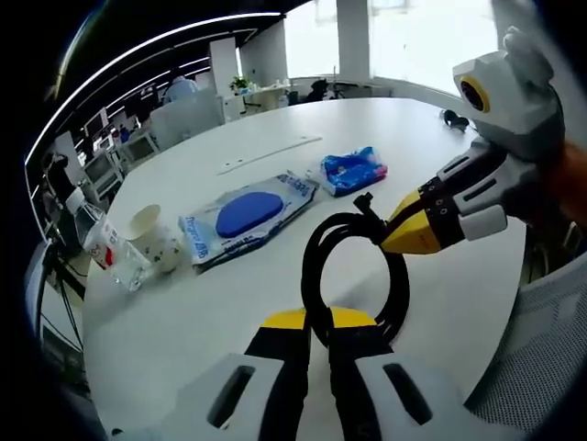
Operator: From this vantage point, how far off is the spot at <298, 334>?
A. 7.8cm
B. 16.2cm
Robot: A
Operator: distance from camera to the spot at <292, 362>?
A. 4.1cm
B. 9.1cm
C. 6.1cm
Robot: C
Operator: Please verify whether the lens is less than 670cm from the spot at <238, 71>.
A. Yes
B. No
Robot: A
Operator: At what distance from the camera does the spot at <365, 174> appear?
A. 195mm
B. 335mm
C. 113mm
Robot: B
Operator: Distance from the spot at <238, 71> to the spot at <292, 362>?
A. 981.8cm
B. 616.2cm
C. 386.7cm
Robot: B
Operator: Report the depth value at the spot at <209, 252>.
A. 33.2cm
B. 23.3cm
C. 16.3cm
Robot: B
